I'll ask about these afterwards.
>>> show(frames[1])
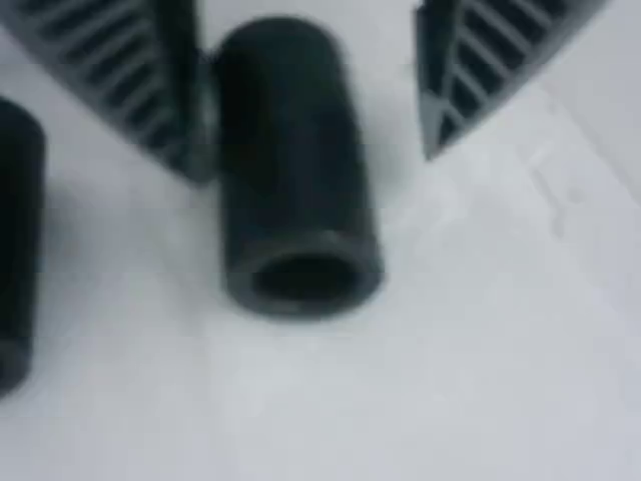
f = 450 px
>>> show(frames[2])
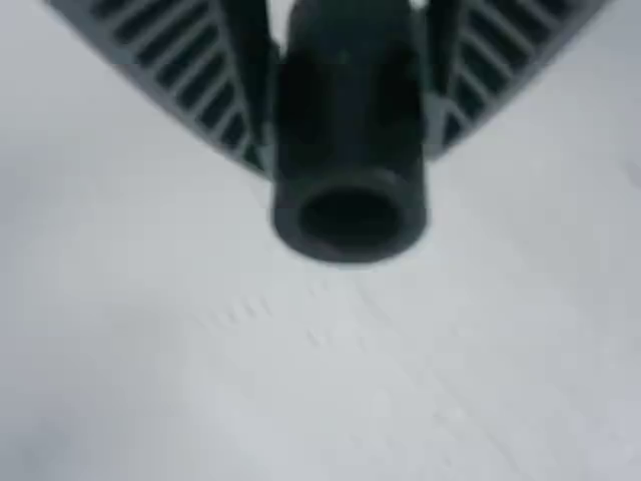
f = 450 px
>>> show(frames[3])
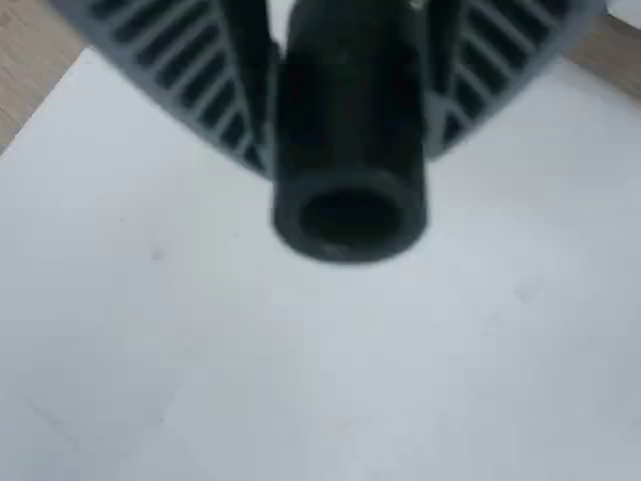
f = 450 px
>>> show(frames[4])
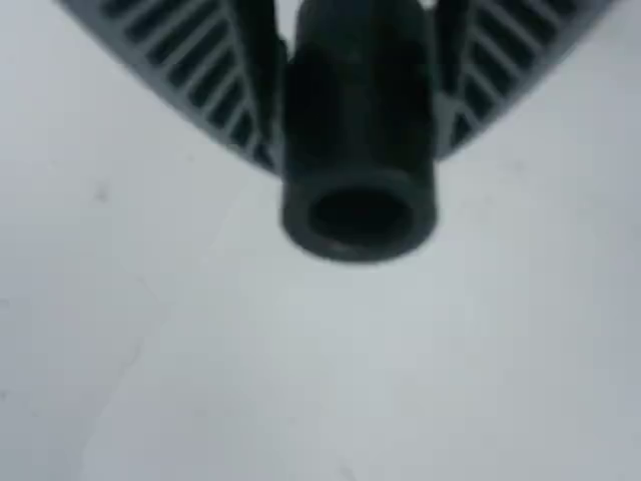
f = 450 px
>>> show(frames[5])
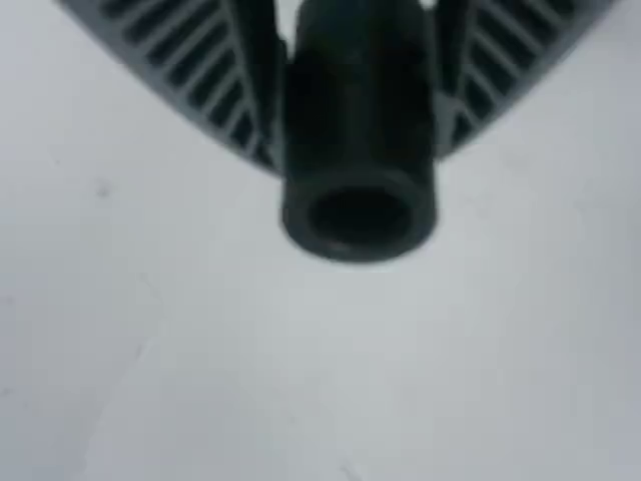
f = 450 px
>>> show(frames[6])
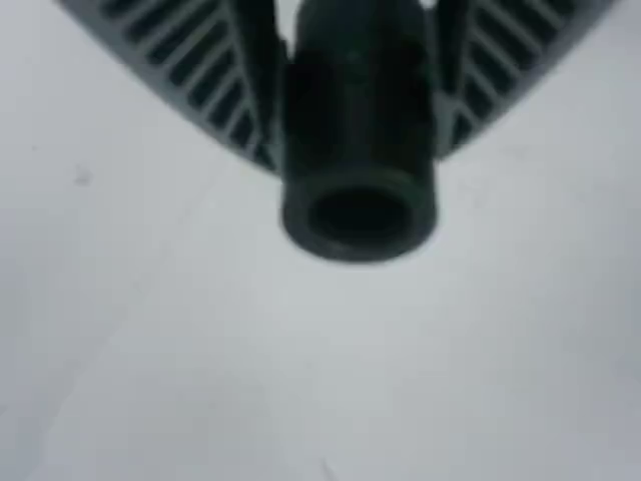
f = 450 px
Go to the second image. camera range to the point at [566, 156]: 18.3 centimetres
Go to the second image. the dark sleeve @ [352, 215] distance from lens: 9.1 centimetres
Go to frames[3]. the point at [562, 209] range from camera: 27.3 centimetres
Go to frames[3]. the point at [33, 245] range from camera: 22.9 centimetres
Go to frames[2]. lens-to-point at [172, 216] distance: 20.1 centimetres
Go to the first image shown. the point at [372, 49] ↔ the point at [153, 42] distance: 4.5 centimetres
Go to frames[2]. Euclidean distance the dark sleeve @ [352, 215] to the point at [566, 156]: 13.3 centimetres
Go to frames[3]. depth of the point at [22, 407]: 24.1 centimetres
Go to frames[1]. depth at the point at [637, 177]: 9.5 centimetres
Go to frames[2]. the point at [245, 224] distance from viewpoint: 20.1 centimetres
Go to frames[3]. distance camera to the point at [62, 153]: 22.5 centimetres
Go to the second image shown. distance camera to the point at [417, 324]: 22.4 centimetres
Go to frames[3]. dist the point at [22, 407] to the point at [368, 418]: 19.1 centimetres
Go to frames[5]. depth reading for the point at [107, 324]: 22.5 centimetres
